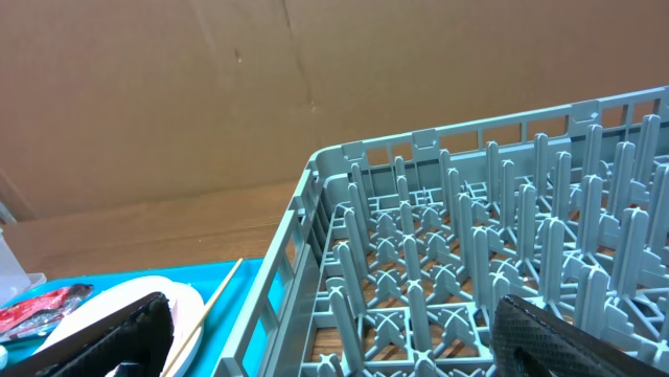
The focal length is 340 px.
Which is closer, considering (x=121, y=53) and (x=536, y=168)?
(x=536, y=168)

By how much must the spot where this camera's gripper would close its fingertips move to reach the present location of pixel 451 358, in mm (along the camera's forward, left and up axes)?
(141, -84, -85)

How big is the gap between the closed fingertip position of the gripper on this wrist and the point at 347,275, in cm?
20.5

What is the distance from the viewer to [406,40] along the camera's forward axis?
0.513m

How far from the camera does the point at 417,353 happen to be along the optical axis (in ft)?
0.810

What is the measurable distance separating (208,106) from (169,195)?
23.5 cm

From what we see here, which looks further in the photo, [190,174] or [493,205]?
[190,174]

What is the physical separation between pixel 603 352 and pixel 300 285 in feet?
0.852

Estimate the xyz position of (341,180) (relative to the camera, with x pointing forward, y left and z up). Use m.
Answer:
(0.467, -0.013, 0.009)

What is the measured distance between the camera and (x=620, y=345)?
0.219 metres

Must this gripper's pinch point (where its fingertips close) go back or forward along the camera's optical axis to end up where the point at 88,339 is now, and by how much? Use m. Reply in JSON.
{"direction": "back", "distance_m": 0.028}

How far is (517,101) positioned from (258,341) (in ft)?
1.651

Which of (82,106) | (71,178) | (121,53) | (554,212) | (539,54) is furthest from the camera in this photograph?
(71,178)

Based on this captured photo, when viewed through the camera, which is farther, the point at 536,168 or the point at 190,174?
the point at 190,174

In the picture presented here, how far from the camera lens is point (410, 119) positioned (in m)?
0.570

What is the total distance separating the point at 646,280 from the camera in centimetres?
26.2

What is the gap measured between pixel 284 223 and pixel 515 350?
0.800 ft

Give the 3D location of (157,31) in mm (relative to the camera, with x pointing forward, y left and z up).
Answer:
(564, 292, 260)

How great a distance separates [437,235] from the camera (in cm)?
35.2

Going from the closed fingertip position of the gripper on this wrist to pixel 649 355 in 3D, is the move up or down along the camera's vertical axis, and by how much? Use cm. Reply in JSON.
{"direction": "down", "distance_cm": 6.8}

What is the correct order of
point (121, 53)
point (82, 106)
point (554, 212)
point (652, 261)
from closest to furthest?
point (652, 261), point (554, 212), point (121, 53), point (82, 106)

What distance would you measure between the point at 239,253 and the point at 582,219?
15.73 inches

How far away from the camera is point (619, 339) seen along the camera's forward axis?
22.0 centimetres

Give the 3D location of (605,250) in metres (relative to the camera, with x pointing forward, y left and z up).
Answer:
(0.312, -0.255, -0.059)

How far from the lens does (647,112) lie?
1.387 feet

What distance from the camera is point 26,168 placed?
0.758 m

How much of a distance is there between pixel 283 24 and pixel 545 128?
44.6 cm
